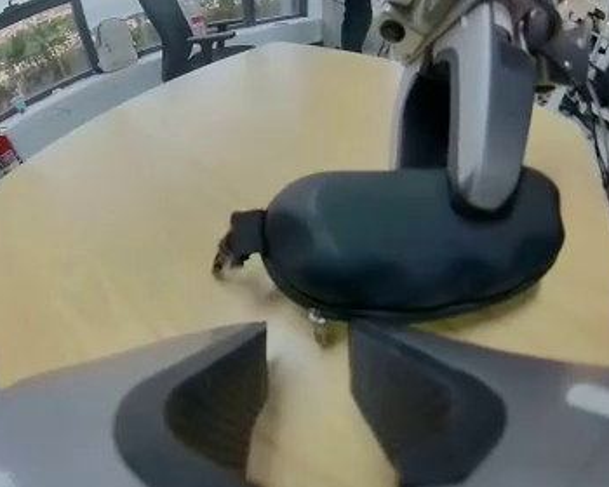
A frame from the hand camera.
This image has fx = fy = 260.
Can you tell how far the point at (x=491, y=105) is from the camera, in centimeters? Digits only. 8.2
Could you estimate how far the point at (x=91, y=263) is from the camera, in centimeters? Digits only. 16.0
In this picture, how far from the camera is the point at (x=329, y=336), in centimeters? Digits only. 13.6
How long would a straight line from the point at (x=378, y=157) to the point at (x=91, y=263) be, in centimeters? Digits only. 24.7
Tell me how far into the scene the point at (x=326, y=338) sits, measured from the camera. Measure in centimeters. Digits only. 13.5
